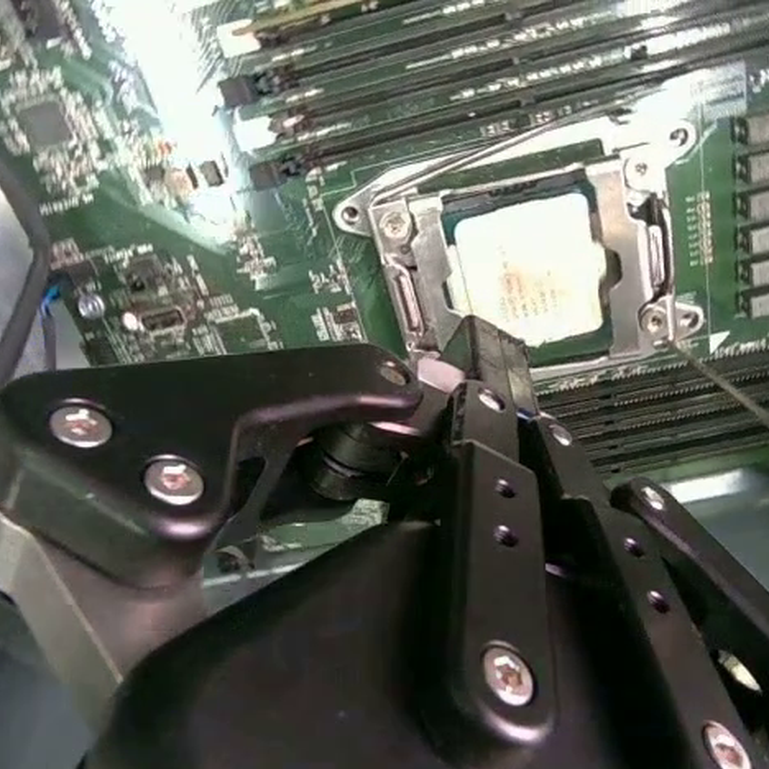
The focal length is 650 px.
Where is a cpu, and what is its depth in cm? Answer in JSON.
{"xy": [526, 271], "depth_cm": 19.1}
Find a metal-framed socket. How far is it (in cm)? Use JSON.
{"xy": [409, 296], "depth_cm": 19.9}
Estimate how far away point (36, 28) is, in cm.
16.8
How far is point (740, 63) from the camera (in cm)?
17.2
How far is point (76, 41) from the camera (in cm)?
17.0
